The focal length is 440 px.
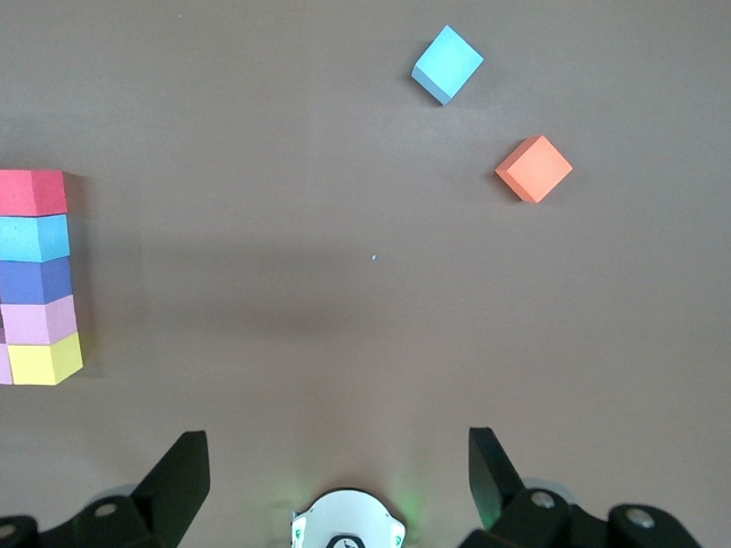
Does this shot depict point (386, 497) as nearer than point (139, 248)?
No

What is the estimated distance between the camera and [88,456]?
0.726 metres

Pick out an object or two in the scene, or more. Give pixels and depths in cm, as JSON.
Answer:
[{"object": "column", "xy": [38, 281], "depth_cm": 59.7}]

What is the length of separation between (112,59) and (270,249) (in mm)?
328

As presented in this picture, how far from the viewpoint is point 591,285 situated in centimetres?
64.9

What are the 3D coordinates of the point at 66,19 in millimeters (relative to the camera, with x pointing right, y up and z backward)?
(-399, 339, -581)

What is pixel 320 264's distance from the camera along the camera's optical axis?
649 mm

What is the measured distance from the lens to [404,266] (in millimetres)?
648

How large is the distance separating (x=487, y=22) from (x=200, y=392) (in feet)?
2.224

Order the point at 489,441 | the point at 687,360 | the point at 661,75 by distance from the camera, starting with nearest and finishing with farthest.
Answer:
the point at 489,441 → the point at 661,75 → the point at 687,360

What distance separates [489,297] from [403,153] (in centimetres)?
24.4

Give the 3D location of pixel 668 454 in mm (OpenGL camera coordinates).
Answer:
(486, -290, -707)

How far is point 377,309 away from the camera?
0.663 meters

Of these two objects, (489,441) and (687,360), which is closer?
(489,441)

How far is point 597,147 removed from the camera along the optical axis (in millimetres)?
606

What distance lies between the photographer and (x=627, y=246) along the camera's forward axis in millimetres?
635

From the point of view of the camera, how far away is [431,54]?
1.739 feet

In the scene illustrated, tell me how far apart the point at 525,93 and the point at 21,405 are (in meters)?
0.906
